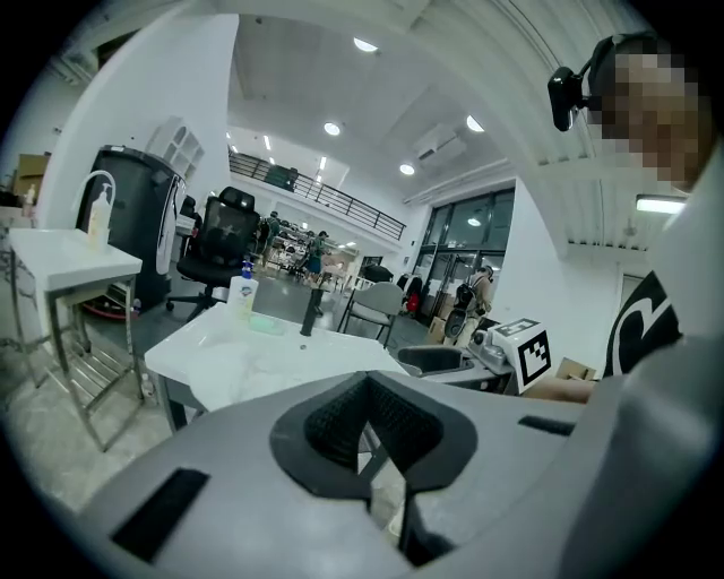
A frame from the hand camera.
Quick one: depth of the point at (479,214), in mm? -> I'd estimate 4510 mm.
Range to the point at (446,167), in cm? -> About 501.8 cm from the camera.
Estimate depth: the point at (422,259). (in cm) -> The depth is 636.6 cm.
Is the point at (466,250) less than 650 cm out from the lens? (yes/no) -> Yes.
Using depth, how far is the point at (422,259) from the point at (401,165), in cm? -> 362.6 cm or so.
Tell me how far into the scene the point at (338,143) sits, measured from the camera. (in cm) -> Depth: 523.2 cm.
